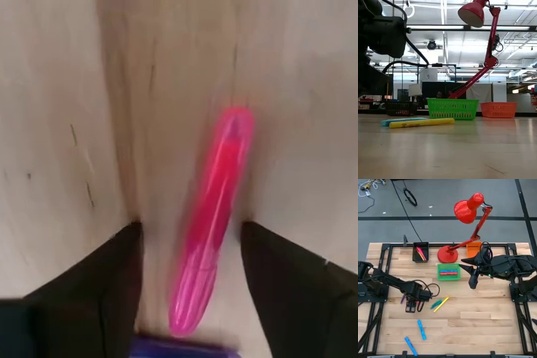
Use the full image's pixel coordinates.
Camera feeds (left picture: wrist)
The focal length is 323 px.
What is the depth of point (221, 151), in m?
0.085
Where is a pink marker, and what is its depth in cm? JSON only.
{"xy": [212, 213], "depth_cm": 9.4}
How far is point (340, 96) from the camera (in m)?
0.079
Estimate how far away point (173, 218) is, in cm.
9.6
